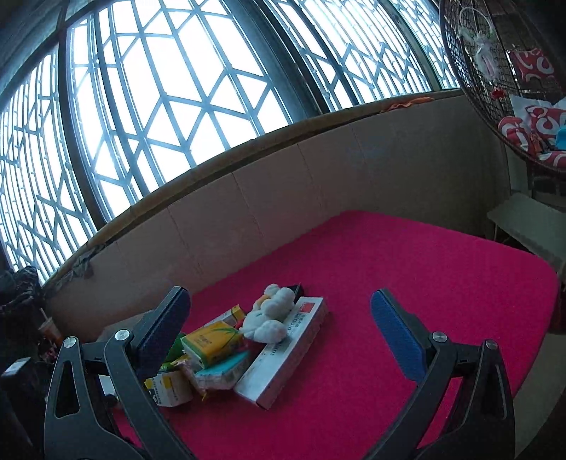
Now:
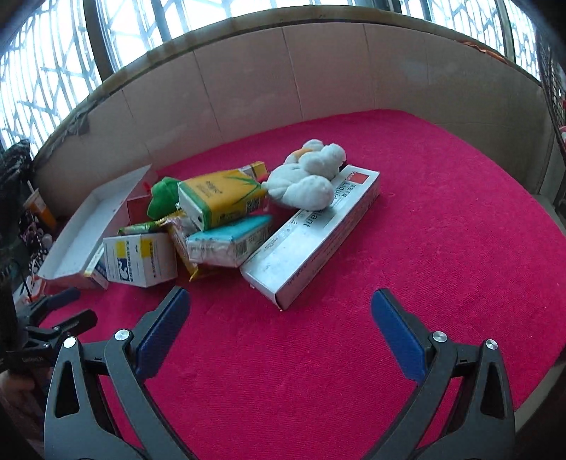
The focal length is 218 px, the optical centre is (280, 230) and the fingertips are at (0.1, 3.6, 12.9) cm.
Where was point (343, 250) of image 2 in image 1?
[305, 362]
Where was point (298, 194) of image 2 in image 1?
[262, 335]
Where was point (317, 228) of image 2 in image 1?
[280, 354]
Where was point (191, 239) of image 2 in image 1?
[198, 374]
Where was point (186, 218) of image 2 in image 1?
[191, 359]
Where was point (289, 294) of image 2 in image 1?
[267, 400]
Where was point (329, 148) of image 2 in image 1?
[280, 292]
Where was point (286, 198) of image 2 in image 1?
[255, 338]
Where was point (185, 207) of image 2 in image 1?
[189, 353]
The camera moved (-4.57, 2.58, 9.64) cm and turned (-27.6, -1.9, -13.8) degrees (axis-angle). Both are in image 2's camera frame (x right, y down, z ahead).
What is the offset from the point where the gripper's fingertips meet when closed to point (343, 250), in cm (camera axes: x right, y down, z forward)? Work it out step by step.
Same point in image 1: (305, 362)
Lens distortion: too large to triangulate
Depth by eye ≈ 19.5 cm
Right of the camera ≈ 5.9 cm
Down from the camera ≈ 1.8 cm
Offset = (right, down, depth) - fingertips = (5.9, 1.8, 19.5) - (0.1, 3.6, 12.9) = (5.8, -1.8, 6.6) cm
Would the fingertips close on that exact spot? no
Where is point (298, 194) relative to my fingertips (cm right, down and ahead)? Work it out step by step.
Same point in image 1: (262, 335)
Lens distortion: too large to triangulate
Depth by eye ≈ 19.1 cm
Right of the camera = (x - centre x) * depth / focal length = (298 - 280) * 19.1 / 218 = 1.6 cm
Down from the camera = (y - centre y) * depth / focal length = (194 - 230) * 19.1 / 218 = -3.2 cm
Offset = (right, down, depth) - fingertips = (1.6, -3.2, 19.1) - (0.1, 3.6, 12.9) = (1.5, -6.8, 6.2) cm
Would the fingertips close on that exact spot? no
